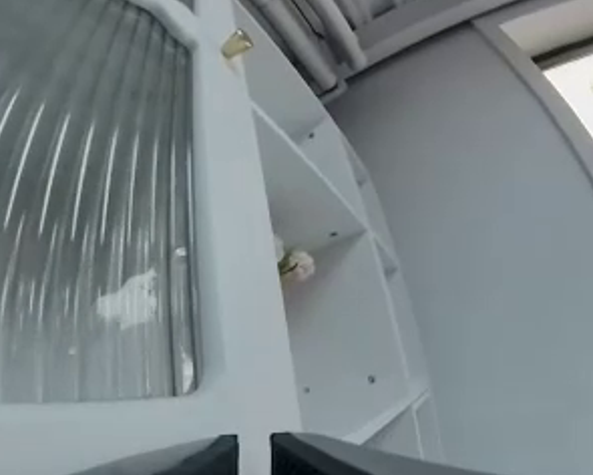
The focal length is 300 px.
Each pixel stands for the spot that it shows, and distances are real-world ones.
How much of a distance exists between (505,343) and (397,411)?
751 millimetres

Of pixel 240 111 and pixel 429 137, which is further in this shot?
pixel 429 137

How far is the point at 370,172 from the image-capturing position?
132.1 cm

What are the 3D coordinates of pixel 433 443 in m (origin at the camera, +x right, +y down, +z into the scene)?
(0.352, 0.485, 0.619)

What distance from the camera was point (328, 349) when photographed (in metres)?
0.535

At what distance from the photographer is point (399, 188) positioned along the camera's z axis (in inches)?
48.60

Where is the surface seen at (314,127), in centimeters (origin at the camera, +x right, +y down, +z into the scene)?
(4.7, -26.7, 74.0)

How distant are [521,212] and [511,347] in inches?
18.13

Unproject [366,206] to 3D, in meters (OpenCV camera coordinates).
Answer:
(0.209, -0.094, 0.916)

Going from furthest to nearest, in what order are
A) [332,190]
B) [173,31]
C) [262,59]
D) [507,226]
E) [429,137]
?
[429,137], [507,226], [262,59], [332,190], [173,31]

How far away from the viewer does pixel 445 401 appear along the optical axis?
2.911 ft

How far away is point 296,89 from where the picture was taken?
2.102 ft

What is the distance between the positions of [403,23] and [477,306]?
4.377ft

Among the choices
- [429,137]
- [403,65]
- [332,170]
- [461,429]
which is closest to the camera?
[332,170]

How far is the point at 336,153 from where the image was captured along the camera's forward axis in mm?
689

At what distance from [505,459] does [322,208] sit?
3.273 ft

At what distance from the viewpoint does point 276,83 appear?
0.611 m

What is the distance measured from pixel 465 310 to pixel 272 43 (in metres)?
0.958

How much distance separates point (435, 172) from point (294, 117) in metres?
0.733

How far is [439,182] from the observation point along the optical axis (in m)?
1.162

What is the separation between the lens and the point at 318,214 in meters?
0.502

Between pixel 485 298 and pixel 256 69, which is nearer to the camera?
pixel 256 69
